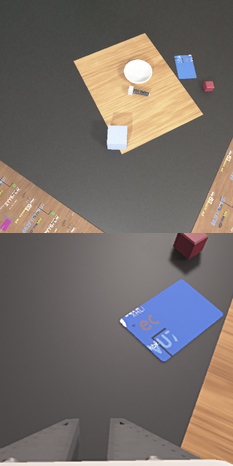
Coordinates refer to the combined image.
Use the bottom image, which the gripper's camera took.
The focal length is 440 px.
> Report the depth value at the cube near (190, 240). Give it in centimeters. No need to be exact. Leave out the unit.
42
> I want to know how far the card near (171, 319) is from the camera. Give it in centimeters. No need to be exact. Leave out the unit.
39
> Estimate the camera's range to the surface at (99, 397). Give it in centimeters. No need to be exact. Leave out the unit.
34
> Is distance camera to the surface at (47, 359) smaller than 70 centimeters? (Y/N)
Y
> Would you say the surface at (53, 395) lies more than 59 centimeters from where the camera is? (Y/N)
N
